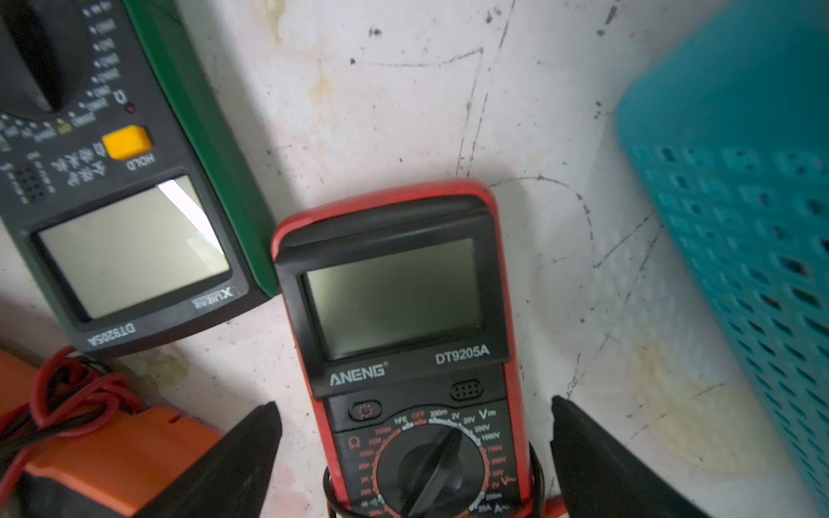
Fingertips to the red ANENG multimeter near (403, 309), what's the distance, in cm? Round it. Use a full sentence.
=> The separation between the fingertips and the red ANENG multimeter near (403, 309) measures 3 cm.
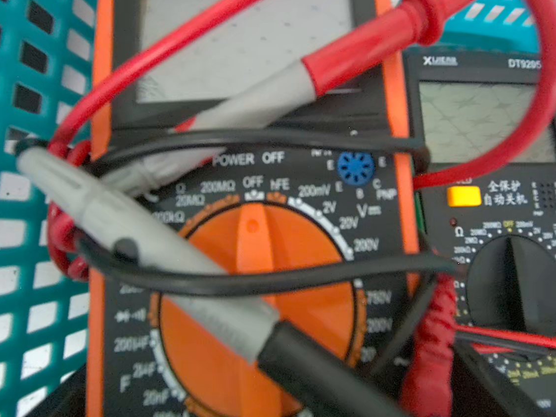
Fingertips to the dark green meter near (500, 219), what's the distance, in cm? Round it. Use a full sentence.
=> The separation between the fingertips and the dark green meter near (500, 219) measures 11 cm.
